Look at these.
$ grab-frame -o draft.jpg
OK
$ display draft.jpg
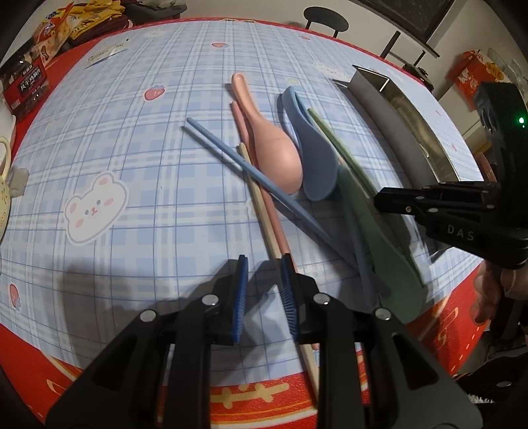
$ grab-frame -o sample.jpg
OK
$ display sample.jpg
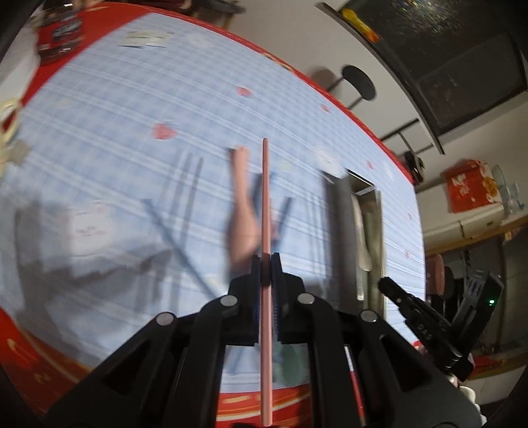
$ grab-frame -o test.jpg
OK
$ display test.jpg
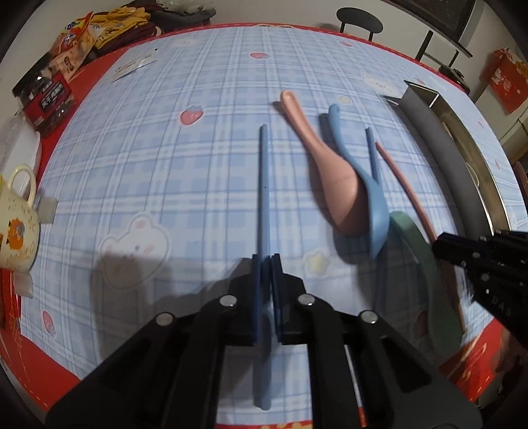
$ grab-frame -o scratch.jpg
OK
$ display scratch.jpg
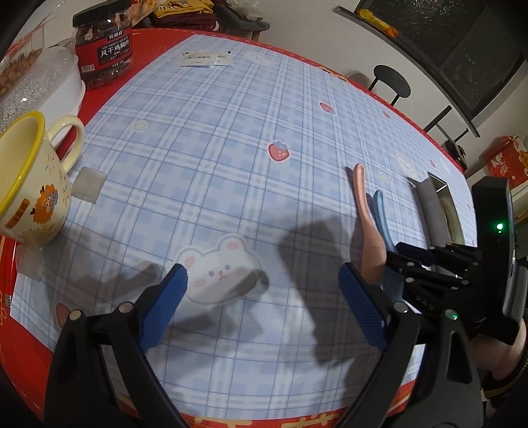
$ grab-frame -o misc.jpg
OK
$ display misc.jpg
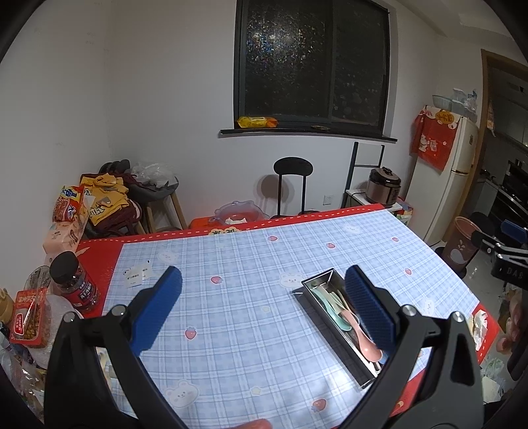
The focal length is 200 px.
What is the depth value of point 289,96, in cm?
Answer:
127.3 cm
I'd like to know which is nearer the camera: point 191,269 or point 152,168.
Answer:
Point 191,269
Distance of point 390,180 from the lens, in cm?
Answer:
129.6 cm
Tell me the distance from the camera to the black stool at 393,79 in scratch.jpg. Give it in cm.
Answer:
75.9 cm
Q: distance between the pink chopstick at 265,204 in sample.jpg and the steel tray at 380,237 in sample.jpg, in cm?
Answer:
27.7 cm
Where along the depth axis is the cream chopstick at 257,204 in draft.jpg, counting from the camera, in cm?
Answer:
14.8 cm
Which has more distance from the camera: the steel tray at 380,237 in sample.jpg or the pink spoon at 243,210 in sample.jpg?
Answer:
The steel tray
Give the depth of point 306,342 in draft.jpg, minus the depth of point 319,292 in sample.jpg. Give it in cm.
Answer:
-19.3 cm
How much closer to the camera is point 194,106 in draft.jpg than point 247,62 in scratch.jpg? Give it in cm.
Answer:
12.4 cm
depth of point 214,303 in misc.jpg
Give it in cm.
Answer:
42.4 cm
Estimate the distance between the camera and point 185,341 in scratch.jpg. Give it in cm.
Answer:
12.0 cm
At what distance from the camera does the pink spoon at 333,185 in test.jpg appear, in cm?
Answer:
13.6 cm
